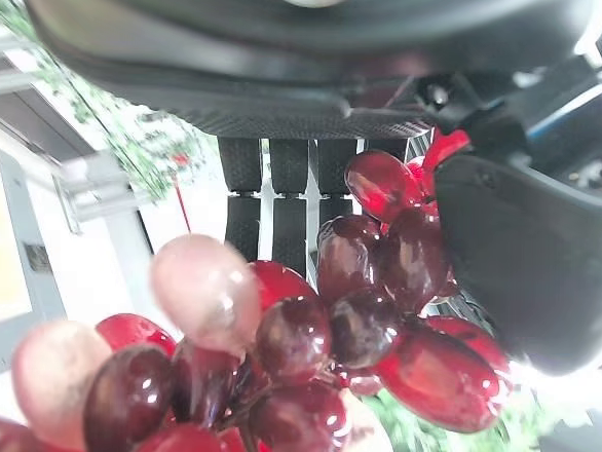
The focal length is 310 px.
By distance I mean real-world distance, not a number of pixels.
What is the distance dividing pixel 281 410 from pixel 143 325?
0.165 feet

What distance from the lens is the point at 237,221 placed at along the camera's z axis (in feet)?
0.427

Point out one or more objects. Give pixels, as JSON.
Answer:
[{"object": "red grapes", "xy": [301, 346]}]

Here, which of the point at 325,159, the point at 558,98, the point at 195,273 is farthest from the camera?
the point at 325,159

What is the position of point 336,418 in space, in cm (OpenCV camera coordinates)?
(0.7, 3.8, 6.0)

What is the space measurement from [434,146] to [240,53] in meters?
0.046

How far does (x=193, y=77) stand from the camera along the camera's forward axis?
50mm

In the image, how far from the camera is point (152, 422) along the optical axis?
0.192ft

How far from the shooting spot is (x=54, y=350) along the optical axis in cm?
7.0

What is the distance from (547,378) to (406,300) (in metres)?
0.029

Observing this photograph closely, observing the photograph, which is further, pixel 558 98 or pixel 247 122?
pixel 247 122

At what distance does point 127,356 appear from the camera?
0.062 m

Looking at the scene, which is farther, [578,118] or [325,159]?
[325,159]

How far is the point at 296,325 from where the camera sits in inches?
2.43

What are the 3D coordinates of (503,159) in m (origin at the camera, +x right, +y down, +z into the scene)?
(0.031, -0.010, 0.048)

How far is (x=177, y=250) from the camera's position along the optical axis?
0.071 m

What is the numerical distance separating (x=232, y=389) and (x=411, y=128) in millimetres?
67

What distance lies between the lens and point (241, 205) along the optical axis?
13.0cm
